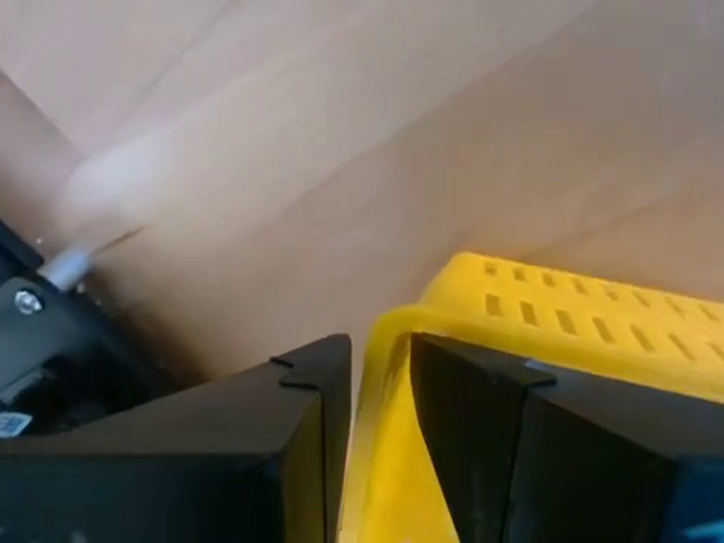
The z-distance from the camera to the surface at 389,361 is 0.104m.
The surface at 359,258 and the surface at 187,355 sit about 0.103m from each other.
The image puts the surface at 144,190 at a depth of 0.178m.
The distance between the camera and the surface at 193,104 comes out to 0.148m.
The depth of the surface at 395,293 is 0.174m.
The distance between the lens and the surface at 248,325 is 0.209m.
